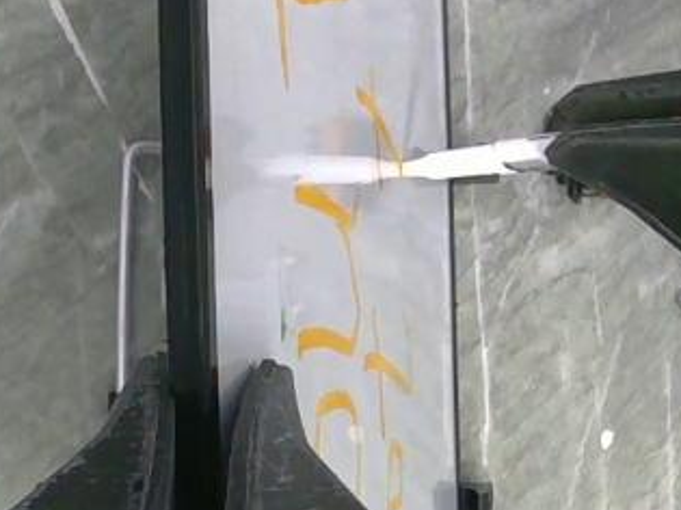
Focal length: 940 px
camera depth of the spot at pixel 260,266 (centimeters)	15
the spot at pixel 634,290 depth from viewpoint (centimeters)	51
the spot at pixel 463,361 camera range (centimeters)	45
est. distance the spot at pixel 463,361 to the spot at pixel 14,485 (centimeters)	21
less depth (the spot at pixel 232,253 vs the spot at pixel 563,109)	spot at pixel 232,253
camera-to-spot at pixel 9,476 distance (centimeters)	33
distance from camera to the spot at pixel 14,485 (centimeters)	34
